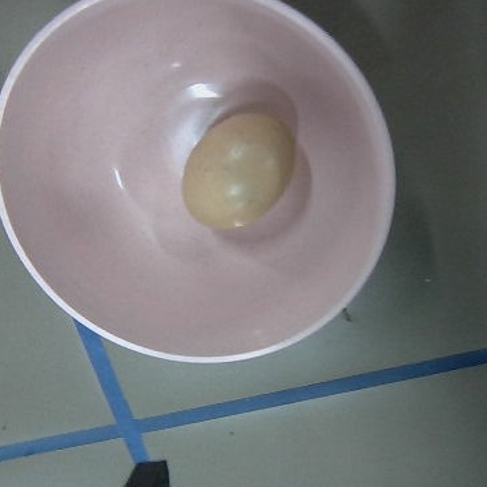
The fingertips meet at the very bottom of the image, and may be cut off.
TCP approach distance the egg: 3.9 inches
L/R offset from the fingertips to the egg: left by 1.5 inches
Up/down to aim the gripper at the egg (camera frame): up
